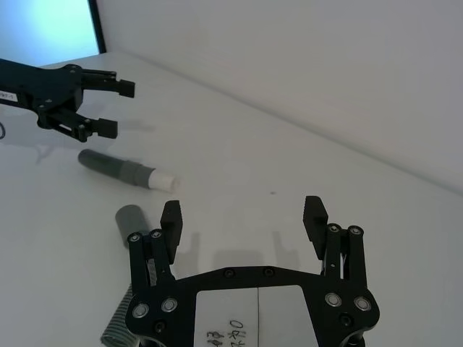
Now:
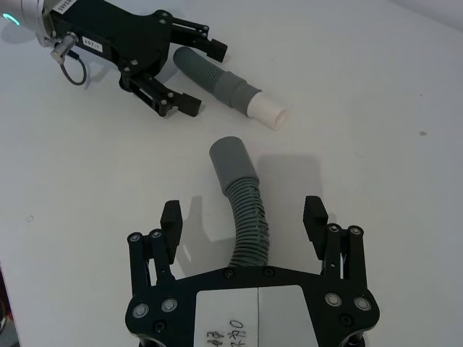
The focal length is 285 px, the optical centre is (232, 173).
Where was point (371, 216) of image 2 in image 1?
[236, 253]
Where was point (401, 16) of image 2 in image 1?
[259, 120]
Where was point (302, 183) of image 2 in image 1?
[189, 235]
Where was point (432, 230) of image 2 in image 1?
[276, 258]
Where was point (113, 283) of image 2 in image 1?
[23, 335]
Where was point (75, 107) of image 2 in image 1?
out of view
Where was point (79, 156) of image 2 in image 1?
out of view
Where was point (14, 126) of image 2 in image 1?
out of view
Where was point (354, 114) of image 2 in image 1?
[228, 185]
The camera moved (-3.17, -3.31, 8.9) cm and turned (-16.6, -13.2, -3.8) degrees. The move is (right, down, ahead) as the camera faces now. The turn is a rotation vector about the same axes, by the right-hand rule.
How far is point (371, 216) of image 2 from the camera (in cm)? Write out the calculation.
Match in image 1: (236, 253)
Lens distortion: small
Without the rotation = (236, 253) rotated by (16.6, 13.2, 3.8) degrees = (299, 171)
Parallax in x = 299 - 371 = -72 px
Pixels from centre = 299 - 232 = 67 px
Depth = (focal length × move right - pixels from centre × move ahead) / parallax = (285 × (-3.17) - 67 × 8.9) / (-72) = (-903.45 - 596.3) / (-72) = -1499.75 / (-72) = 20.8 cm
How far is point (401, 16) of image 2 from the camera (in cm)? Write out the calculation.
Match in image 1: (259, 120)
Lens distortion: small
Without the rotation = (259, 120) rotated by (16.6, 13.2, 3.8) degrees = (342, 25)
Parallax in x = 342 - 401 = -59 px
Pixels from centre = 342 - 232 = 110 px
Depth = (focal length × move right - pixels from centre × move ahead) / parallax = (285 × (-3.17) - 110 × 8.9) / (-59) = (-903.45 - 979) / (-59) = -1882.45 / (-59) = 31.9 cm
